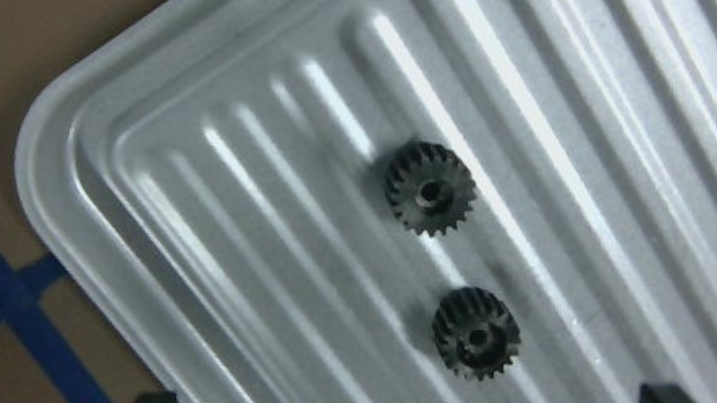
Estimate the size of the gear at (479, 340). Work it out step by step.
True size: about 2.3 cm
Opposite edges: (454, 290), (494, 371)
Apparent size = sqrt((494 - 454)^2 + (371 - 290)^2) = 90 px
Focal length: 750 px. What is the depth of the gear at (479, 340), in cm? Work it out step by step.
Depth = focal length * true size / apparent size = 750 * 2.3 / 90 = 19.2 cm
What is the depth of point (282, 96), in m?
0.18
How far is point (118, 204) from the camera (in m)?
0.18
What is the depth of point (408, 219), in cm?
18.0
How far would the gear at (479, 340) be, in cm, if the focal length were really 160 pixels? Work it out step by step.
Depth = focal length * true size / apparent size = 160 * 2.3 / 90 = 4.1 cm
